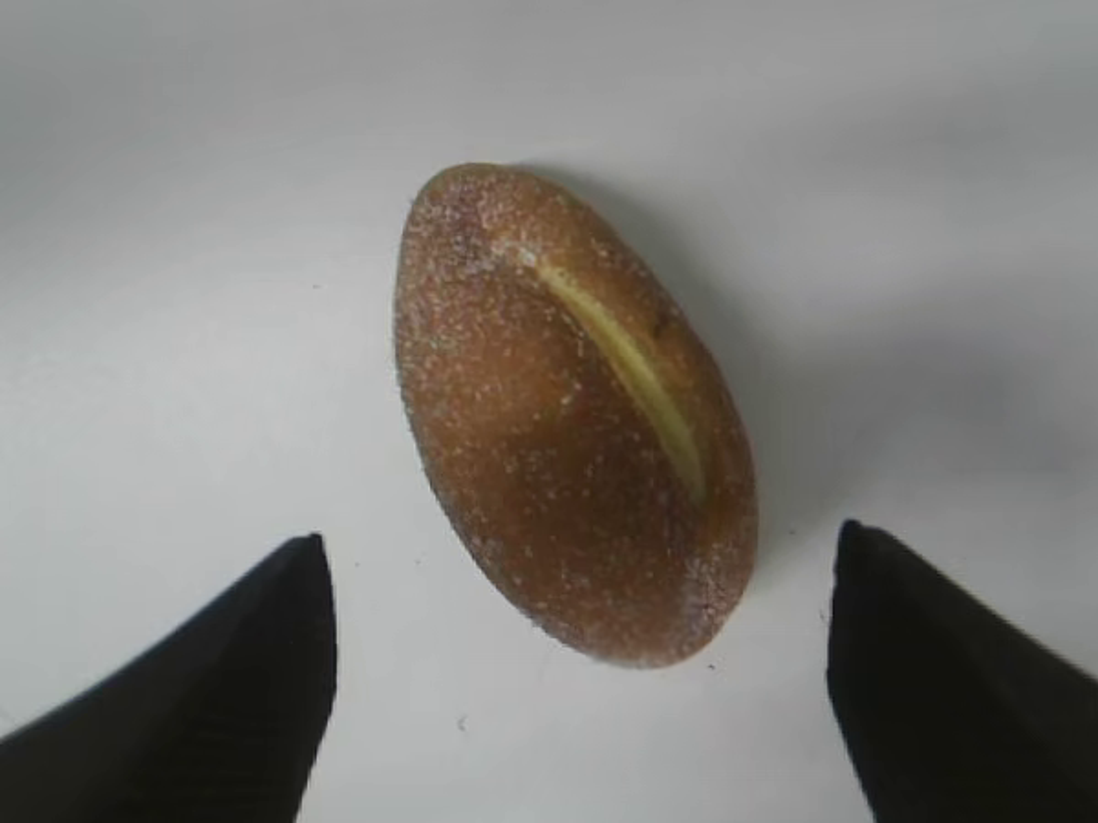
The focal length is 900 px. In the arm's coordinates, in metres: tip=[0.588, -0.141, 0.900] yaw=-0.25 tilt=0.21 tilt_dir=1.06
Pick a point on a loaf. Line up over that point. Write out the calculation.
Loaf: pixel (573, 412)
Going straight down, the gripper lands at: (564, 491)
Offset right in the image ≈ 0.003 m
Offset up in the image ≈ 0.014 m
Image right, in the arm's axes = (cos(yaw), sin(yaw)) = (cos(-0.25), sin(-0.25)) = (0.969, -0.247)
Image up, in the arm's axes = (-sin(yaw), cos(yaw)) = (0.247, 0.969)
Move = offset right × image right + offset up × image up = 0.003 × (0.969, -0.247) + 0.014 × (0.247, 0.969) = (0.006, 0.013) m
New position = tip + move = (0.588, -0.141) + (0.006, 0.013) = (0.594, -0.128) m
Length of the move = √(0.006² + 0.013²) = 0.014 m
Already lined up (within 0.02 m)? 0.014 < 0.02, so yes
